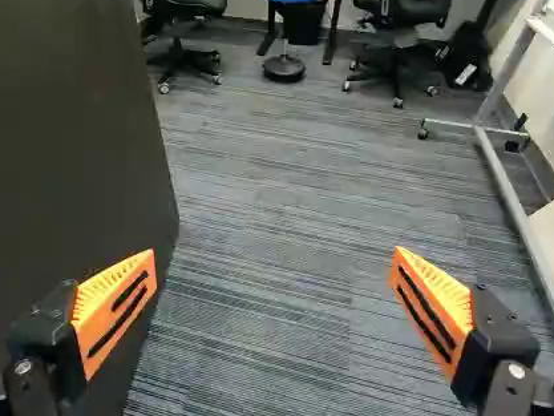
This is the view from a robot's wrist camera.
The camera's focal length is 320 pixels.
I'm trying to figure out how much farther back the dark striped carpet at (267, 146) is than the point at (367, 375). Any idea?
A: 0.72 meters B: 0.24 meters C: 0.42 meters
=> A
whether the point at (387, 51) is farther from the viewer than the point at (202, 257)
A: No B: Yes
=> B
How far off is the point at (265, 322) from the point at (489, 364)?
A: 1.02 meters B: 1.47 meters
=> A
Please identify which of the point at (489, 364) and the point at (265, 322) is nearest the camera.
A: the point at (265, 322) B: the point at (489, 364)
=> B
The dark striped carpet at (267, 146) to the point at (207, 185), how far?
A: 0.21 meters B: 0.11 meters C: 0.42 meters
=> C
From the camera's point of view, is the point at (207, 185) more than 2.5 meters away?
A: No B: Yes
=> A
